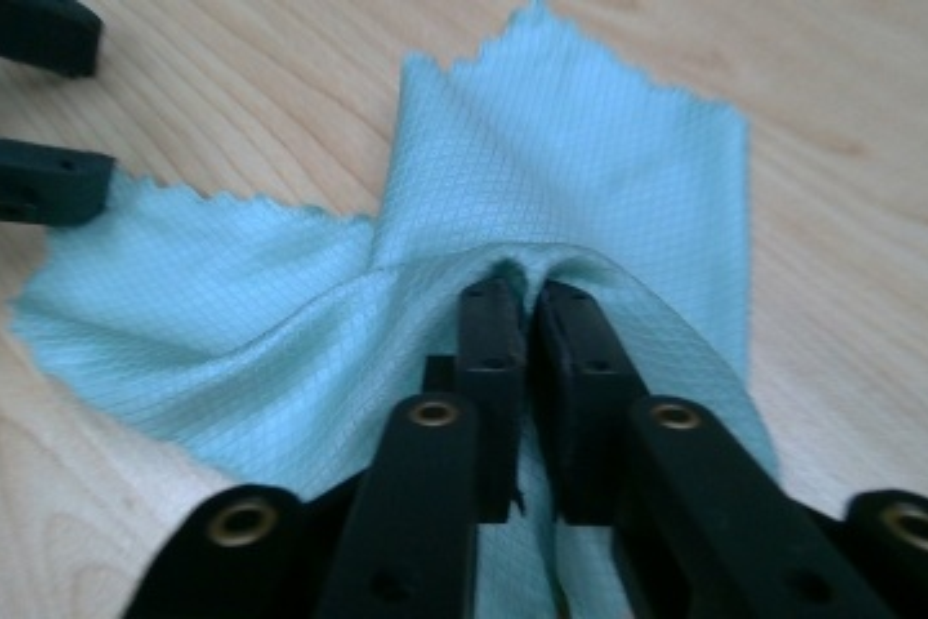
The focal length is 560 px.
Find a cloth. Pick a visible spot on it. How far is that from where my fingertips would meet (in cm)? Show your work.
Where the fingertips would meet: at (520, 341), depth ≈ 11.2 cm
Cloth: at (576, 156), depth ≈ 16.7 cm
Forward = object depth - fingertip depth = 16.7 - 11.2 = 5.5 cm
Right of the fingertips ≈ 2.1 cm
Down from the fingertips ≈ -5.2 cm
Distance = √(forward² + right² + down²) = √(5.5² + 2.1² + (-5.2)²) = 7.9 cm
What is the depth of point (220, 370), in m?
0.114
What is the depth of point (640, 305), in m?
0.113
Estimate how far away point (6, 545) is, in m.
0.130
